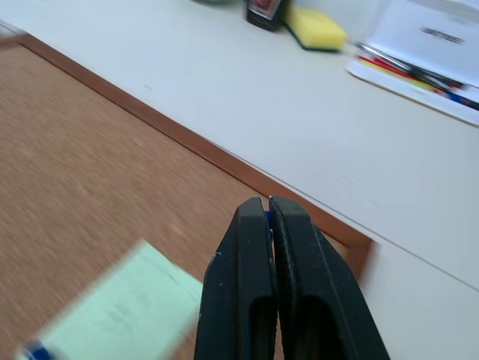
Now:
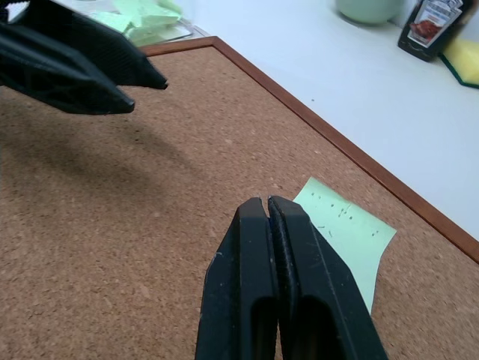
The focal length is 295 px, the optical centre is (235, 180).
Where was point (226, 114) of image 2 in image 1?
[28, 121]
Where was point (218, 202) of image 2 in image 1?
[4, 225]
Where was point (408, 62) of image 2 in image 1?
[254, 35]
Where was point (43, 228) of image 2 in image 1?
out of view
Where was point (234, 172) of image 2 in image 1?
[30, 187]
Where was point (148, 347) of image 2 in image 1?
out of view
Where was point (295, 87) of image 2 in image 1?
[127, 77]
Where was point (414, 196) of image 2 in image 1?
[242, 166]
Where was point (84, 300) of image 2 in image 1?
out of view
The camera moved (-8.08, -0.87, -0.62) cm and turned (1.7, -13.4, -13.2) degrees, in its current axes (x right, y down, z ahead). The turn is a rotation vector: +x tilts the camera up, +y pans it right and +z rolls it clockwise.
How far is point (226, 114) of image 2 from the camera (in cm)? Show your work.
Match in image 1: (28, 121)
Lens distortion: small
Without the rotation = (28, 121) rotated by (-1.7, 13.4, 13.2) degrees = (133, 103)
Shift in x = 133 - 226 = -93 px
Pixels from centre = 133 - 235 = -102 px
Depth = (focal length · move right - pixels from centre · move ahead) / shift = (295 · (-8.08) - (-102) · (-0.62)) / (-93) = (-2383.6 - 63.24) / (-93) = -2446.84 / (-93) = 26.3 cm
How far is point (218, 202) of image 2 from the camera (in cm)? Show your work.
Match in image 1: (4, 225)
Lens distortion: small
Without the rotation = (4, 225) rotated by (-1.7, 13.4, 13.2) degrees = (94, 188)
Shift in x = 94 - 218 = -124 px
Pixels from centre = 94 - 235 = -141 px
Depth = (focal length · move right - pixels from centre · move ahead) / shift = (295 · (-8.08) - (-141) · (-0.62)) / (-124) = (-2383.6 - 87.42) / (-124) = -2471.02 / (-124) = 19.9 cm
